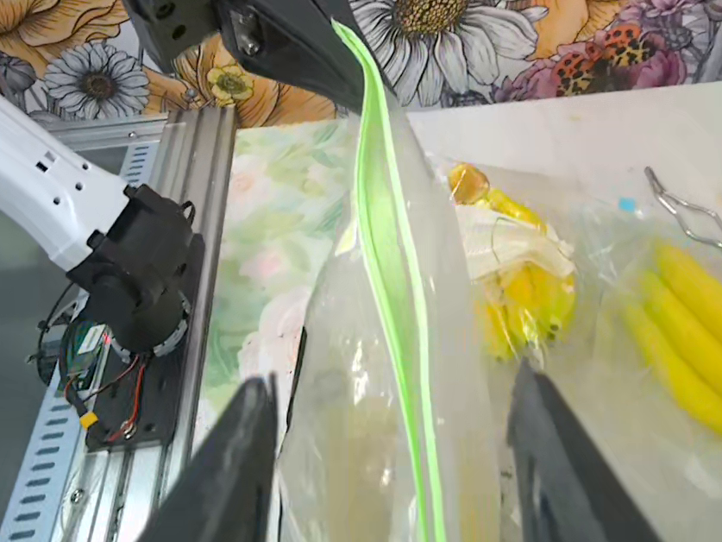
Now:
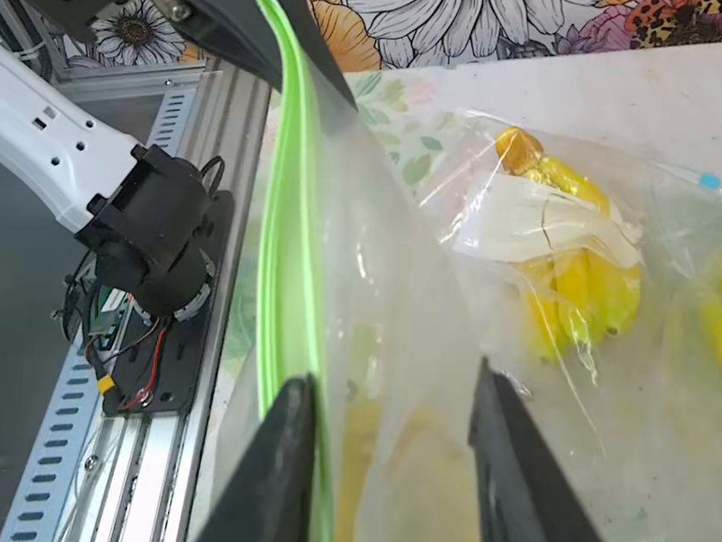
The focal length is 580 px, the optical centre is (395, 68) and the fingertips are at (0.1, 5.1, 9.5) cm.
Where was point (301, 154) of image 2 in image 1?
[389, 165]
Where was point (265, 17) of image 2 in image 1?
[351, 51]
